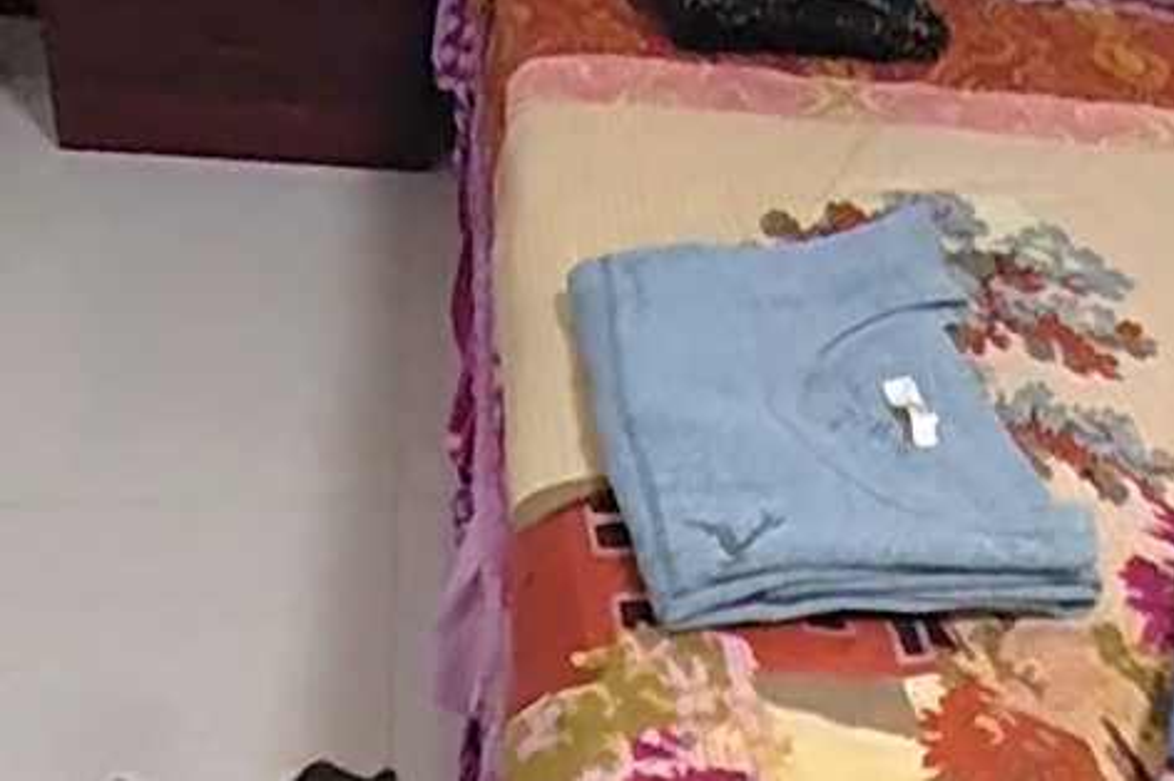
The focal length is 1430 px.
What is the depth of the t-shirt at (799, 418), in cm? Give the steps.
Edge pixels: (619, 509), (1088, 509)
True size ≈ 25.2 cm
Size in the image = 1088 − 619 = 469 px
Distance = focal length × true size ÷ size in the image = 1430 × 25.2 ÷ 469 = 76.8 cm
